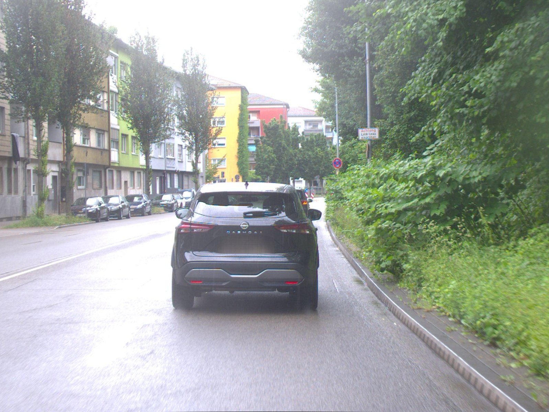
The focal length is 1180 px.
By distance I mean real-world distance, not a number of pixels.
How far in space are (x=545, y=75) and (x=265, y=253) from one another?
3.85m

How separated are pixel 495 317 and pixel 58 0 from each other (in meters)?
45.4

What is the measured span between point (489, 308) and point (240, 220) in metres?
3.74

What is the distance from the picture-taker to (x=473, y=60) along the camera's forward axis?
1682 centimetres

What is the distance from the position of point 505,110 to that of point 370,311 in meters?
3.22

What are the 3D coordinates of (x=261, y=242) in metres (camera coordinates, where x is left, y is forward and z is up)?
(0.15, 13.51, -0.42)

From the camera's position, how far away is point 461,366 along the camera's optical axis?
9878 millimetres

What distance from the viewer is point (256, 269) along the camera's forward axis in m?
13.5

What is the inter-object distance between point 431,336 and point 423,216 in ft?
17.2

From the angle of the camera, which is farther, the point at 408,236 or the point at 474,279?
the point at 408,236

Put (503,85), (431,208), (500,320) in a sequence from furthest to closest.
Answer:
(431,208), (503,85), (500,320)

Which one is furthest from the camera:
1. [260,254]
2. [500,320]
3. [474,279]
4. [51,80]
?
[51,80]

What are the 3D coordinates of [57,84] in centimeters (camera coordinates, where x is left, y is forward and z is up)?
(1002, 5419, 556)

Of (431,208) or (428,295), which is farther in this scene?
(431,208)

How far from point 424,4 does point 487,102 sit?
68.6 inches

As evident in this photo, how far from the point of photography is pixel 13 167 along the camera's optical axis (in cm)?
6177

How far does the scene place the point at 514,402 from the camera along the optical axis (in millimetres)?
7987

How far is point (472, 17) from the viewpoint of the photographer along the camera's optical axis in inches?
580

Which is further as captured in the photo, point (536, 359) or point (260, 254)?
point (260, 254)

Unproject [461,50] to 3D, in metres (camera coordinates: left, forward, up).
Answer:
(-2.78, 17.48, 2.29)

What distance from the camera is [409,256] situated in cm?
1728

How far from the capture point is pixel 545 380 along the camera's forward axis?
8.60 metres

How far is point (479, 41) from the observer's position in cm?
1700
